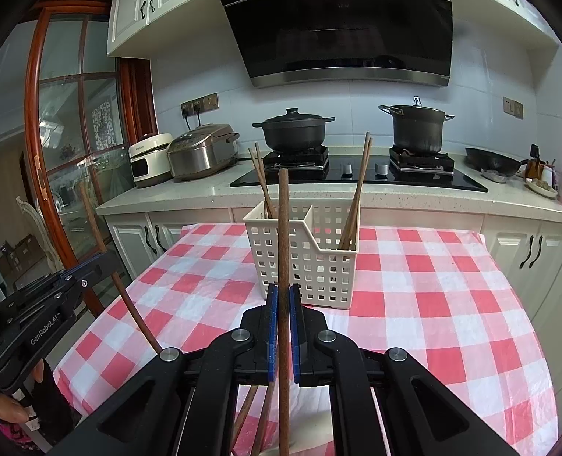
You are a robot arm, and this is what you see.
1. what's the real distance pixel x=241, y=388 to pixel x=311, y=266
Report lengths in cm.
around 18.2 cm
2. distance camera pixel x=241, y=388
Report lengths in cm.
around 21.7 cm
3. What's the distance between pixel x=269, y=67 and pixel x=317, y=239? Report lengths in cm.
around 85.4 cm
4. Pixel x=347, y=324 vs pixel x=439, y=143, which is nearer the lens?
pixel x=347, y=324
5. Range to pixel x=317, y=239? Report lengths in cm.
around 35.8 cm
